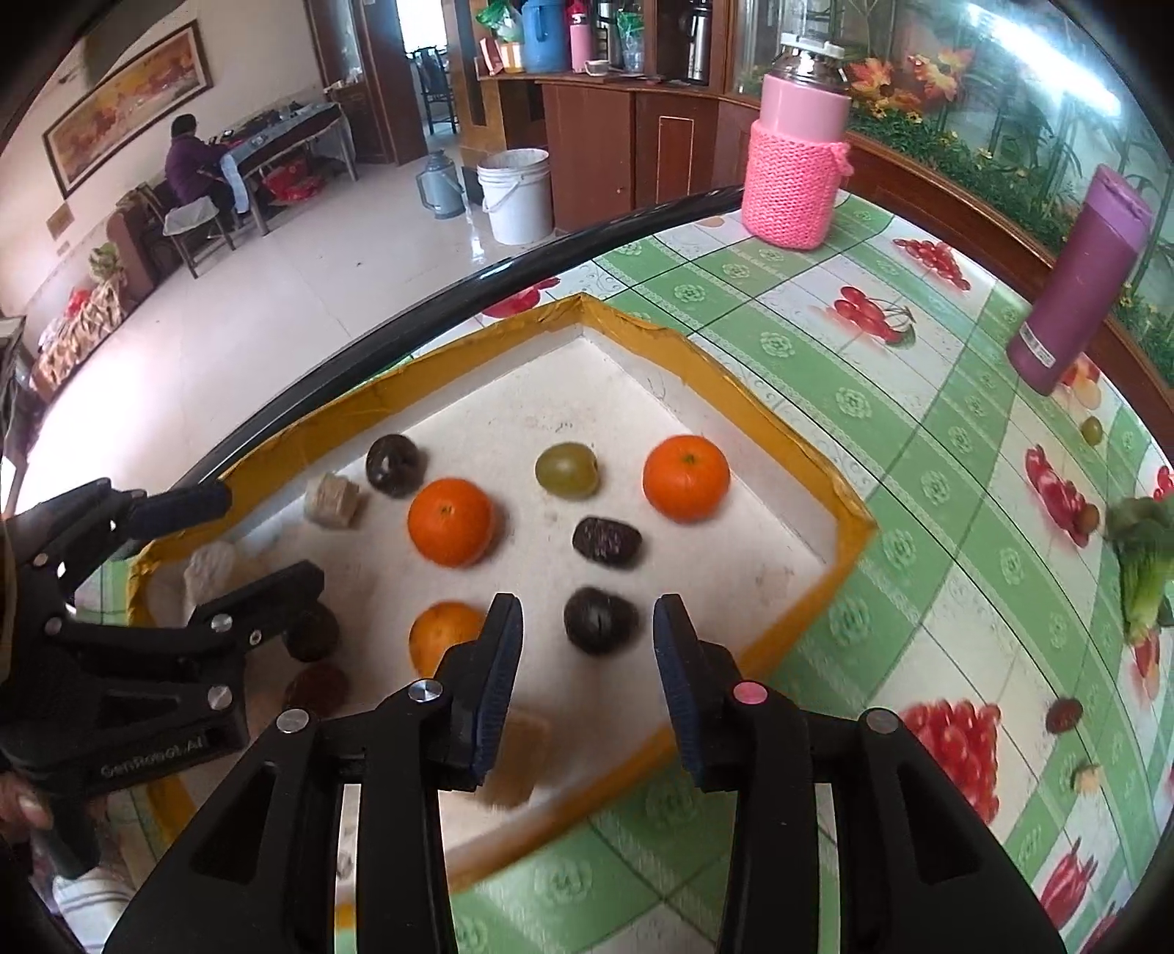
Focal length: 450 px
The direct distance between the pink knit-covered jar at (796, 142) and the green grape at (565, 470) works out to 29 cm.
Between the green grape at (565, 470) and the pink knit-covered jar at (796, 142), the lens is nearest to the green grape.
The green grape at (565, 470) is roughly 3 cm across.
